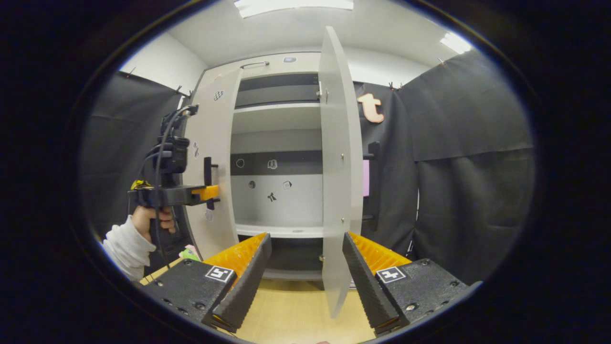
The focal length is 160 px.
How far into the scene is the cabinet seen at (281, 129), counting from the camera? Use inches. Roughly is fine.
It's 26 in away.
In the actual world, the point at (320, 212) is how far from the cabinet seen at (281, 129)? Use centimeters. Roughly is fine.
That's roughly 49 cm.
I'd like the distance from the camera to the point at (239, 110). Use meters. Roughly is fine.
That's 0.41 m.
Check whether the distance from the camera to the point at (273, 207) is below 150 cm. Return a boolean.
true
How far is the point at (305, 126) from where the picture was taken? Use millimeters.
Its depth is about 630 mm.
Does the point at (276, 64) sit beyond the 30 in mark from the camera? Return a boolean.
false
